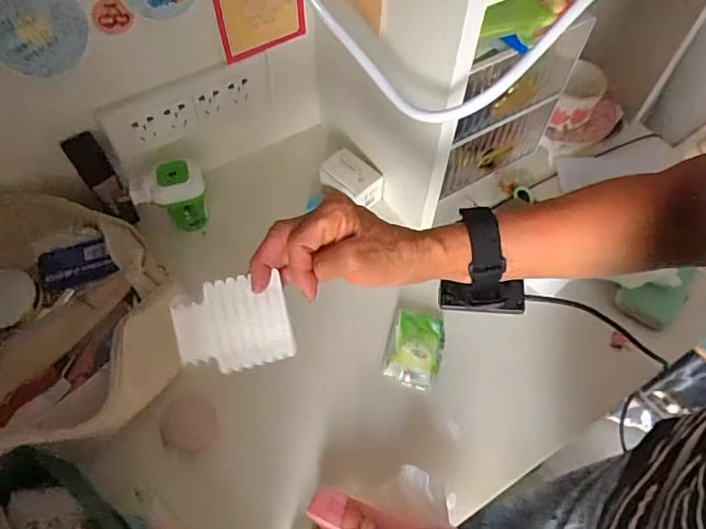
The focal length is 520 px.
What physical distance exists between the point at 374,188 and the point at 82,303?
34.4 cm

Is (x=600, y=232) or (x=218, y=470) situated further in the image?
(x=218, y=470)

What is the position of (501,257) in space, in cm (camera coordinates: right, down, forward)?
(11.0, -0.5, 38.6)

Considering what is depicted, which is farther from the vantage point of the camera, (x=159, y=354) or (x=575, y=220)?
(x=159, y=354)

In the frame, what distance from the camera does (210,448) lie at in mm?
532

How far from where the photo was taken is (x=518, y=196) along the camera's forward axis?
65.8 cm

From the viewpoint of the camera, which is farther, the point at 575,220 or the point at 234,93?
the point at 234,93

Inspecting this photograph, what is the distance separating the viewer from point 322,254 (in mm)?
372

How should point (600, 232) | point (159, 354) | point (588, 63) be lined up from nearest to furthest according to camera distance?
point (600, 232), point (159, 354), point (588, 63)

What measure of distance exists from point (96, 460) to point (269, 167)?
38.6cm

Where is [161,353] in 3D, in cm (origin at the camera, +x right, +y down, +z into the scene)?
(-18.3, 8.5, 50.0)

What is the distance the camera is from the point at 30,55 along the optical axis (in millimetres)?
447

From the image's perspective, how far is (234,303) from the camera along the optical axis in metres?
0.384

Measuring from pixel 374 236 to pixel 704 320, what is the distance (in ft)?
1.373

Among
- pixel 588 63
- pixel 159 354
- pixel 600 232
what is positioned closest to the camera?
pixel 600 232

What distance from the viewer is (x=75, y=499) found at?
45.0 cm

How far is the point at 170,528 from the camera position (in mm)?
471

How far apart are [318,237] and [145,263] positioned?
280mm

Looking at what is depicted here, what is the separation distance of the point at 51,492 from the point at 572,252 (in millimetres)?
467

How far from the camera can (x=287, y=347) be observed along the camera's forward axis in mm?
395

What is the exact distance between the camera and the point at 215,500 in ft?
1.660

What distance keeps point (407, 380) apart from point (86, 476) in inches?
12.20

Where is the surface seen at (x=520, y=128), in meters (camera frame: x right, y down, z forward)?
(0.221, -0.180, 0.689)
